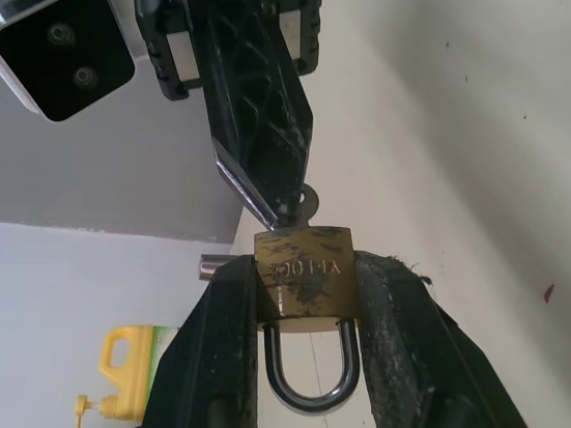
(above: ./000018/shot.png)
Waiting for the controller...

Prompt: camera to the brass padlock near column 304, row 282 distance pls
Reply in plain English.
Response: It's roughly 9.0 centimeters from the lens.

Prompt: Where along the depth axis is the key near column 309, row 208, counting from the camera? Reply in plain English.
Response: Maybe 11.0 centimeters.

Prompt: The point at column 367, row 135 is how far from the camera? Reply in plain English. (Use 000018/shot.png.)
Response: Around 31.3 centimeters.

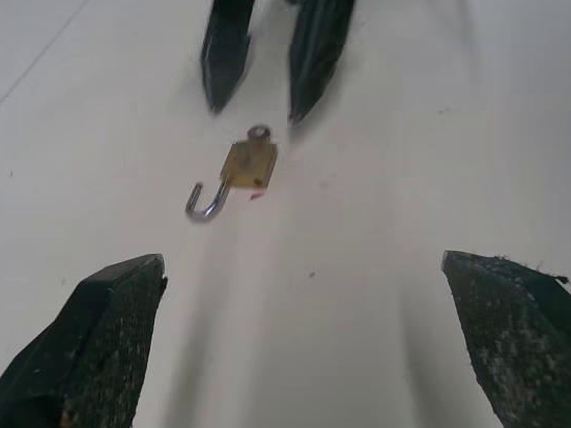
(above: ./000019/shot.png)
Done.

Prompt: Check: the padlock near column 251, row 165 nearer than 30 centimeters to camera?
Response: Yes.

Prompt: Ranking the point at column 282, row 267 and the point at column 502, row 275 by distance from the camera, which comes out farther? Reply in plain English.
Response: the point at column 282, row 267

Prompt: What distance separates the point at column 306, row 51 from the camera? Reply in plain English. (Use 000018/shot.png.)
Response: Its depth is about 15.1 centimeters.

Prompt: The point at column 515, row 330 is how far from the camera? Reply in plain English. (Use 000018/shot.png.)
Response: That's 16.1 centimeters.

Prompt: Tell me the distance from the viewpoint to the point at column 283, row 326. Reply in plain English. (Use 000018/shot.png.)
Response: That's 9.7 centimeters.

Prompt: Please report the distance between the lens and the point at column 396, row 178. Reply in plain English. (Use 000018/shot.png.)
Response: Somewhere near 26.6 centimeters.

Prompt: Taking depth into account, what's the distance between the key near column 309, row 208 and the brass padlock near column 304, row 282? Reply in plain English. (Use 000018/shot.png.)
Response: Roughly 2.6 centimeters.

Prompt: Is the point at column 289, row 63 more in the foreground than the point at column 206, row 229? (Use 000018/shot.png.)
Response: Yes.

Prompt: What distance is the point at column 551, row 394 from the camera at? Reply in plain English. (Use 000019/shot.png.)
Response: Maybe 6.5 centimeters.

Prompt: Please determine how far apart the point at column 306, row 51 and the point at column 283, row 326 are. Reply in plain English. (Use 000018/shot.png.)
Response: About 10.2 centimeters, straight-line.

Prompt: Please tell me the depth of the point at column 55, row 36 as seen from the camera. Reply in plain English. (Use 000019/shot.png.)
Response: 35.7 centimeters, roughly.

